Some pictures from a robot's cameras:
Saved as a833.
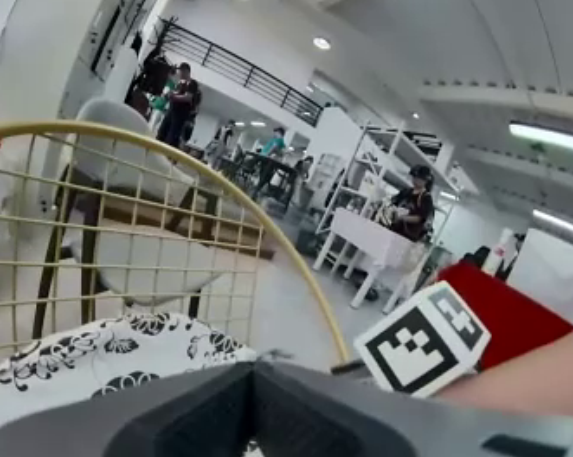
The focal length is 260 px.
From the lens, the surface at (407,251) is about 2.36 m away.
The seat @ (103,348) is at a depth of 0.22 m.
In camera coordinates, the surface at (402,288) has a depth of 2.53 m.
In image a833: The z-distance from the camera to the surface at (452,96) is 3.05 m.
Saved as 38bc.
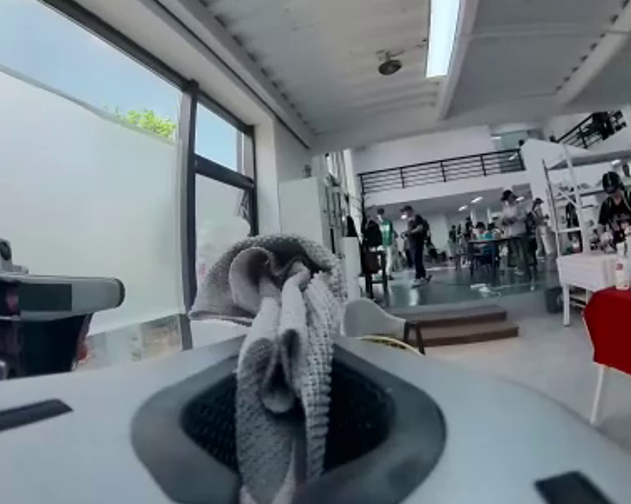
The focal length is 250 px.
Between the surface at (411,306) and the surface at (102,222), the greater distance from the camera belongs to the surface at (411,306).
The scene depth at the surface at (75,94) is 0.89 m.
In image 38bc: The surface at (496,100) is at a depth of 2.68 m.
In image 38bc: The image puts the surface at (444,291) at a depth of 3.94 m.
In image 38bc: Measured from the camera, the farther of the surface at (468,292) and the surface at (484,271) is the surface at (484,271).
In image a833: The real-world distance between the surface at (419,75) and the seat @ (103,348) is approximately 4.31 m.
